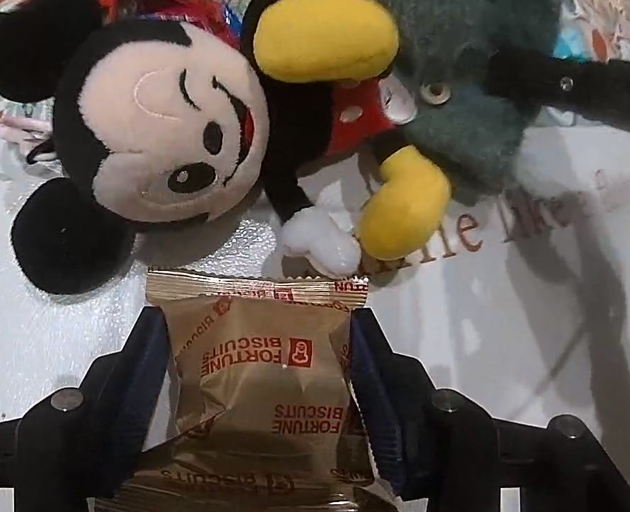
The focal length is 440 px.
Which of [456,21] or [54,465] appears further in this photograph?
[456,21]

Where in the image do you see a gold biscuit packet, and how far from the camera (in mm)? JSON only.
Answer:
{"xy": [261, 379], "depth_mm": 97}

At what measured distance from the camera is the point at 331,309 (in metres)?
0.12

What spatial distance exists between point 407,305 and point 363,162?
59mm

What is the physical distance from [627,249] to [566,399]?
0.344ft

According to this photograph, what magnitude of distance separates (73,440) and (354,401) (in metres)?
0.07

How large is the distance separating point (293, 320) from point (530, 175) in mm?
157

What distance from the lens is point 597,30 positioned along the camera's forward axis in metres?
0.28

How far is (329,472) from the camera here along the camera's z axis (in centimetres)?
9.4

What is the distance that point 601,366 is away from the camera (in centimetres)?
18.5

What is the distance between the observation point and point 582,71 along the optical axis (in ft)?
0.37

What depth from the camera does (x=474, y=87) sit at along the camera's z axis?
152mm

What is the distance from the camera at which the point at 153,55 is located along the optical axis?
3.62 inches

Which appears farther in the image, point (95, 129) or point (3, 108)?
point (3, 108)

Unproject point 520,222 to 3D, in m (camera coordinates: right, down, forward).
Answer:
(0.097, -0.013, 0.189)

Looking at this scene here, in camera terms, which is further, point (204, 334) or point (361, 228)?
point (361, 228)

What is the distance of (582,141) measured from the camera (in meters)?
0.22

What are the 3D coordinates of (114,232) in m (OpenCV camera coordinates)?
(-0.060, -0.006, 0.120)

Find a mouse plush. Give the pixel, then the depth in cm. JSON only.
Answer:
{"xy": [162, 124], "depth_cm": 9.4}
